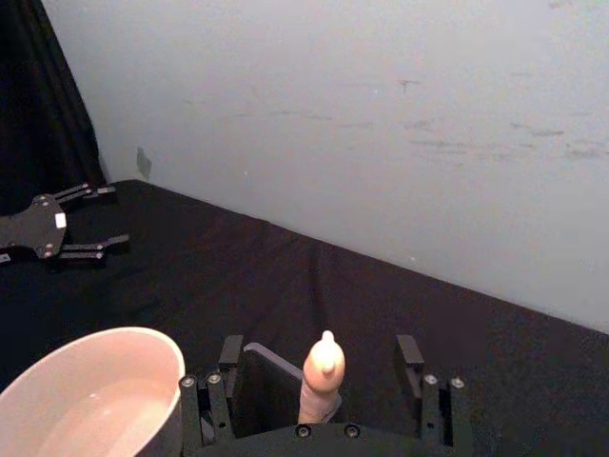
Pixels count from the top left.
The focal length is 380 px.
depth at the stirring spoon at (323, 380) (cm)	14.9
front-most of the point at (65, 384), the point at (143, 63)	point at (65, 384)
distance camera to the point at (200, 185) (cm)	69.5
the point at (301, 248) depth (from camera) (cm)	51.9
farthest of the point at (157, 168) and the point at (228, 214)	point at (157, 168)
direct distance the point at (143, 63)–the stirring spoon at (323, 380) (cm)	66.8
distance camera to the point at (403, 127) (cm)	39.5
